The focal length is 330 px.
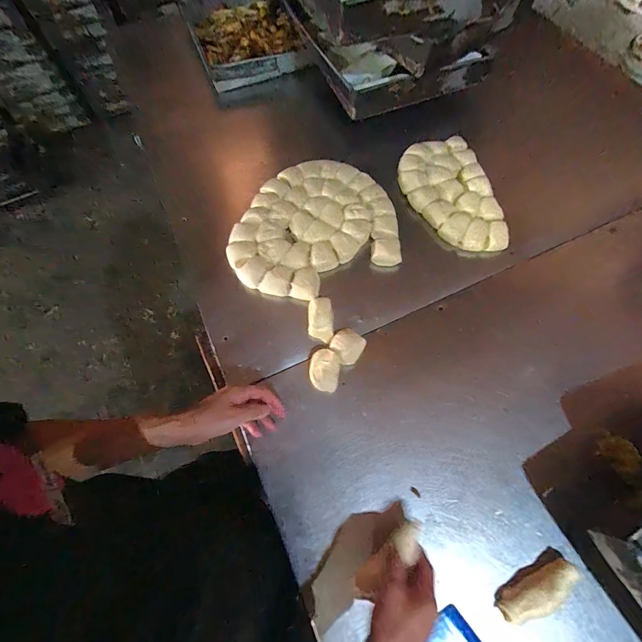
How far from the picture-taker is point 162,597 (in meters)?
0.474

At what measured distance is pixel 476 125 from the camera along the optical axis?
83.5 centimetres

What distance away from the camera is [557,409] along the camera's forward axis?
1.679 ft

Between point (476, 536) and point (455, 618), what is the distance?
9.8cm

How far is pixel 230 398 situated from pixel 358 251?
355 mm

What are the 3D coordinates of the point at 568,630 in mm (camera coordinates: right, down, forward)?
(309, 388, 410)

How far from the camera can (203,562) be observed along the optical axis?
1.659 ft

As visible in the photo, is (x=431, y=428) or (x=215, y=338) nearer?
(x=431, y=428)

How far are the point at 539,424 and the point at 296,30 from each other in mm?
1061

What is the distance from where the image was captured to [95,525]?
49.0cm

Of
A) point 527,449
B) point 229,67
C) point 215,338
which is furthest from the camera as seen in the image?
point 229,67

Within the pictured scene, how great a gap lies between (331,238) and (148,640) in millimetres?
666

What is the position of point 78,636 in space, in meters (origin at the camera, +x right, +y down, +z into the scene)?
(-0.318, 0.414, 0.429)

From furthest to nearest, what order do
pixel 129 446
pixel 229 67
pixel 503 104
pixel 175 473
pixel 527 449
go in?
pixel 229 67 → pixel 503 104 → pixel 175 473 → pixel 527 449 → pixel 129 446

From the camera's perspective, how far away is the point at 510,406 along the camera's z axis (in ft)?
1.692

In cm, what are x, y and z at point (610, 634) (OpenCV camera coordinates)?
(35.8, 38.7, 40.4)

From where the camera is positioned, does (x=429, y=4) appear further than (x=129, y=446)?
Yes

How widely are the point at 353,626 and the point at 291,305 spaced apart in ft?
1.552

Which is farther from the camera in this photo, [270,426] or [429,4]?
[429,4]

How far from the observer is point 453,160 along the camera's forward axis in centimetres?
68.3

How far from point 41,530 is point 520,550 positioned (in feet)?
2.200

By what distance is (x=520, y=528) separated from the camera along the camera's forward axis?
1.503ft

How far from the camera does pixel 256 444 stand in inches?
19.60
